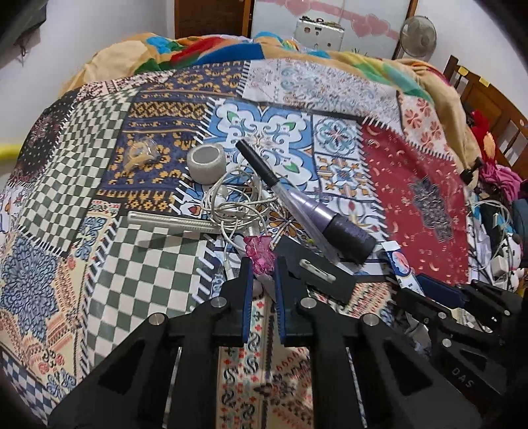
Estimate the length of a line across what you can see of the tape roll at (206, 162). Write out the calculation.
Real size ≈ 3.6 cm
Opposite edges: (188, 169), (226, 160)
Apparent size = √((226 − 188)² + (169 − 160)²) = 39 px
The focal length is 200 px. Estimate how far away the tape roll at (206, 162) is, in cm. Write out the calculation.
Depth = focal length × real size ÷ apparent size = 200 × 3.6 ÷ 39 = 18.5 cm
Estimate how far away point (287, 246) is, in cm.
15.0
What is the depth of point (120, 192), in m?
0.18
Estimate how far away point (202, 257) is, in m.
0.15
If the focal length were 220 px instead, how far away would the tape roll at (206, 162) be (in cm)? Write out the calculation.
Depth = focal length × real size ÷ apparent size = 220 × 3.6 ÷ 39 = 20.3 cm
